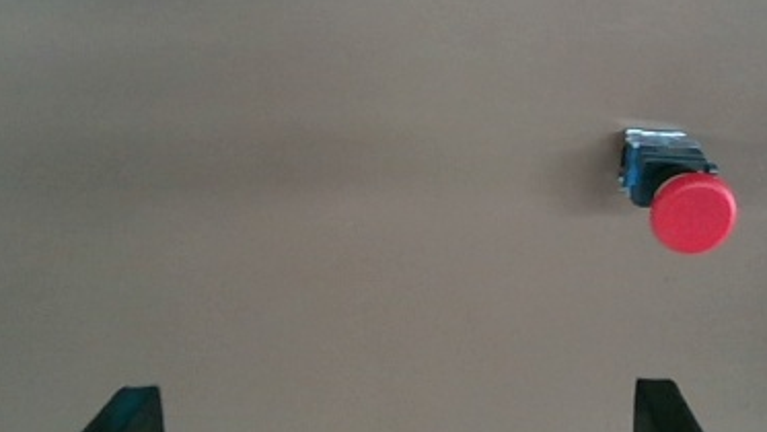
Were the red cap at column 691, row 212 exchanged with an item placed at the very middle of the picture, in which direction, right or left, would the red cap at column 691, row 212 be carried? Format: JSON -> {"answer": "left"}
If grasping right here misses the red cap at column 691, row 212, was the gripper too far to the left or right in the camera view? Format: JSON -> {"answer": "left"}
